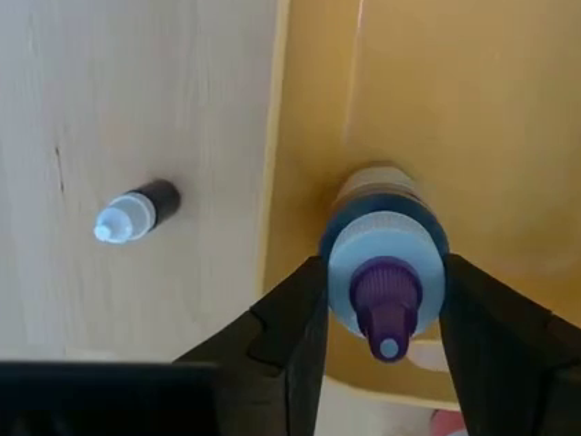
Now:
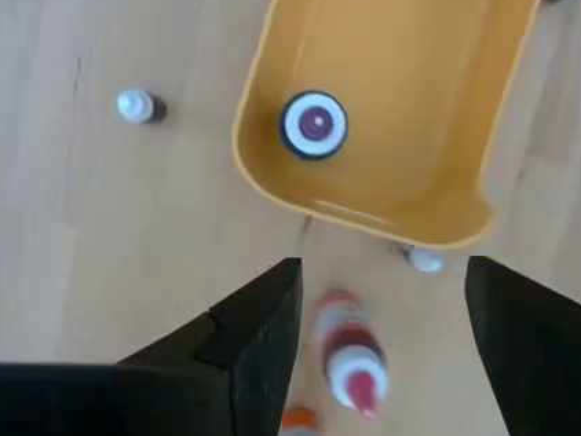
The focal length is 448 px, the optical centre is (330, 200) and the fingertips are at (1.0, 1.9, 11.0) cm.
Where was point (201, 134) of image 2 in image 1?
[232, 220]
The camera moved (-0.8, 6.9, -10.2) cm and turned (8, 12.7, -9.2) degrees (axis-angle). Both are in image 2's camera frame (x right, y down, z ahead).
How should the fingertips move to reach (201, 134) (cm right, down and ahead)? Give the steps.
Match in image 1: (232, 220)
Lens distortion: small
Corrected for the turn = (232, 220) rotated by (-8, -12.7, 9.2) degrees = (111, 262)
Disparity in y = 262 − 134 = 128 px
Pixels from centre = 262 − 200 = 62 px
Depth = (focal length × move down − pixels from centre × move ahead) ÷ disparity = (448 × 6.9 − 62 × (-10.2)) ÷ 128 = (3091.2 − (-632.4)) ÷ 128 = 3723.6 ÷ 128 = 29.1 cm
Right of the camera = (x − centre x) × depth ÷ focal length = (201 − 330) × 29.1 ÷ 448 = -8.4 cm
Down from the camera = (y − centre y) × depth ÷ focal length = (134 − 200) × 29.1 ÷ 448 = -4.3 cm
From the fingertips = (right, down, depth) − fingertips = (-8.4, -4.3, 29.1) − (1.0, 1.9, 11.0) = (-9.4, -6.2, 18.1) cm
Between the fingers? no
